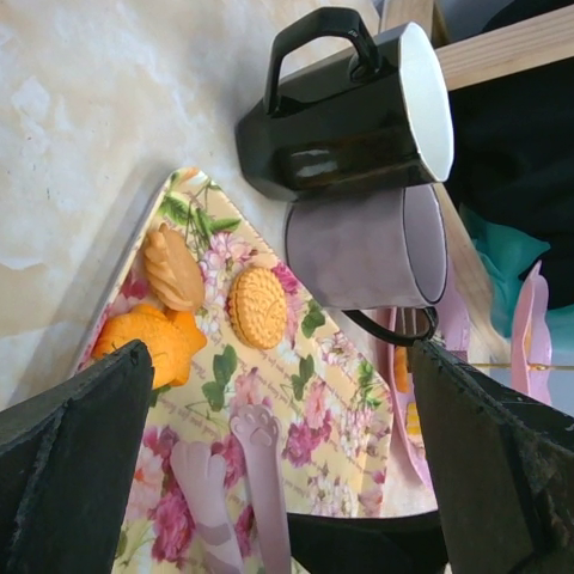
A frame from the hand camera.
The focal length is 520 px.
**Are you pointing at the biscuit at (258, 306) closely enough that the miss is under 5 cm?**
No

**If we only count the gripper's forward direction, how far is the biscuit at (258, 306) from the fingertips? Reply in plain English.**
The along-axis distance from the fingertips to the biscuit at (258, 306) works out to 10.1 cm.

